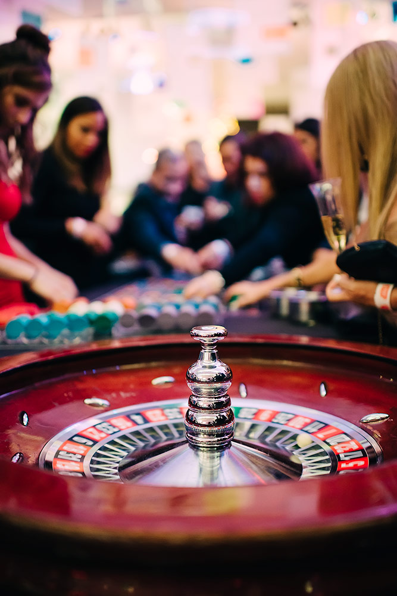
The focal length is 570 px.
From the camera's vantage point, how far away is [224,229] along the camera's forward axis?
15.8ft

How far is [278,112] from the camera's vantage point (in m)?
14.2

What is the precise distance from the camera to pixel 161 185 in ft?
15.8

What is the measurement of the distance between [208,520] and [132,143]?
10.0m

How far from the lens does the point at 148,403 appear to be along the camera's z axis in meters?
1.02

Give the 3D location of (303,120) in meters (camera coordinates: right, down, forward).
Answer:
(0.71, -1.19, 3.81)

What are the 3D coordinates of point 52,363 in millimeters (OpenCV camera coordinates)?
(-265, 118, 1026)

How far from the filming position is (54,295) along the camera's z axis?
2.25 metres

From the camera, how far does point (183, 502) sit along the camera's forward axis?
45cm

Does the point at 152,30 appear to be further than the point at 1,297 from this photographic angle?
Yes

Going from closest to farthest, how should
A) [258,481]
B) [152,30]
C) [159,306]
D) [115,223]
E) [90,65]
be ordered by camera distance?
[258,481] → [159,306] → [115,223] → [90,65] → [152,30]

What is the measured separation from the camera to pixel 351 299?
1567mm

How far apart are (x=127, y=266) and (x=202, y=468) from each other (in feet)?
11.3

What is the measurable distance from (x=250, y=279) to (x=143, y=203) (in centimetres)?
185

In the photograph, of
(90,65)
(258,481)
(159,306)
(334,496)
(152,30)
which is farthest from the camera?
(152,30)

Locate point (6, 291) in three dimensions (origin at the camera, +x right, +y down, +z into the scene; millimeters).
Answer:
(-757, -27, 2227)

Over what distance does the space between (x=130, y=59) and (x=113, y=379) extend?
20.0 ft

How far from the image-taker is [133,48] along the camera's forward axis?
637cm

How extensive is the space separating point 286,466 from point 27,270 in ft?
5.38

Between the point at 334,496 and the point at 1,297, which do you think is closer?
the point at 334,496

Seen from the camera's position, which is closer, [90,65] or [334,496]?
[334,496]

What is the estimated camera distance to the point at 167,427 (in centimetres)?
94

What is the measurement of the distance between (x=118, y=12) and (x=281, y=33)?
249 centimetres
